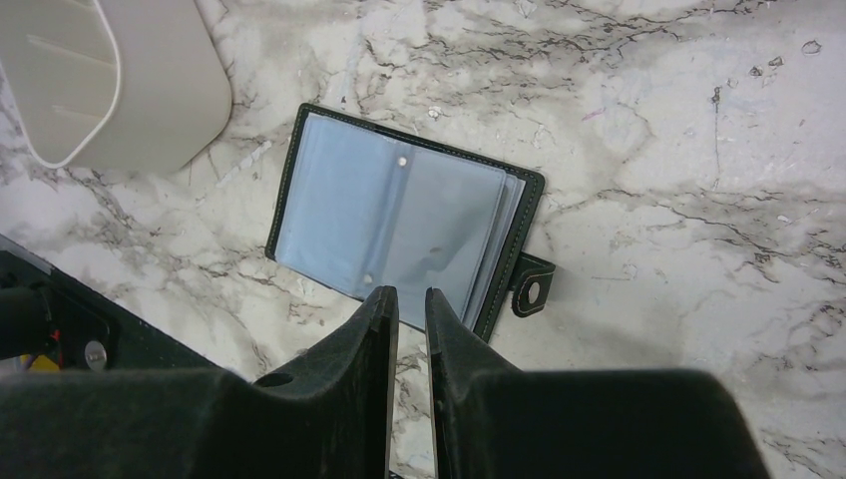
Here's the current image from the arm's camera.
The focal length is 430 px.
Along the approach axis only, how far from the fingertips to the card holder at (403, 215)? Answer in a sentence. The remaining forward travel before the fingers are even with the card holder at (403, 215) is 8.4 cm.
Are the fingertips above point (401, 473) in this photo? Yes.
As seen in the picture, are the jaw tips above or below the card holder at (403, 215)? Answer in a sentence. In the picture, the jaw tips are below the card holder at (403, 215).
